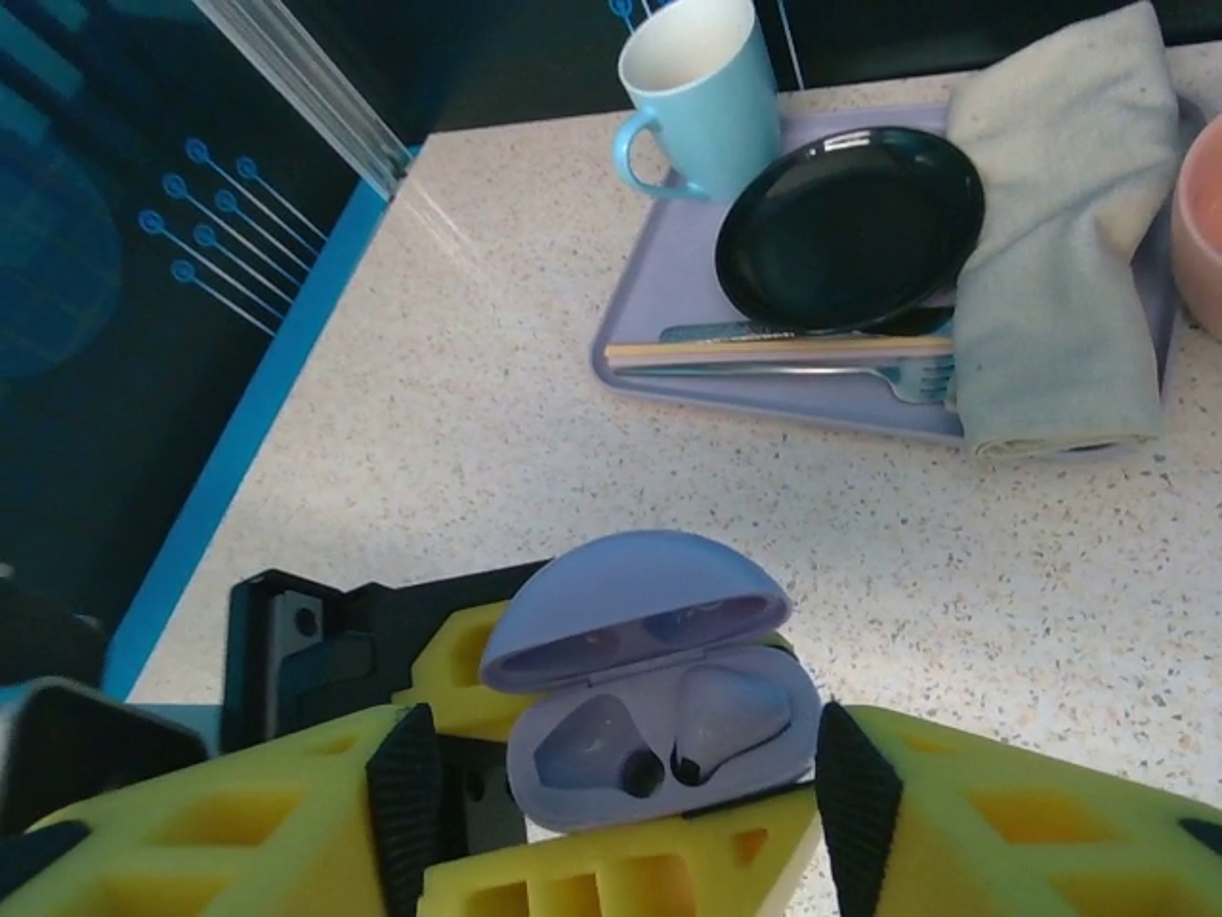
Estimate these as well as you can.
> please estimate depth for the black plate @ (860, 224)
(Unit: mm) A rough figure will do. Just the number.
433
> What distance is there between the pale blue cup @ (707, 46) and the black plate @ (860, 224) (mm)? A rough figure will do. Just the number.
144
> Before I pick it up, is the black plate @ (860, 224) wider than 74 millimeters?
yes
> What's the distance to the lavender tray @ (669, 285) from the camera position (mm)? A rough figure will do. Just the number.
487
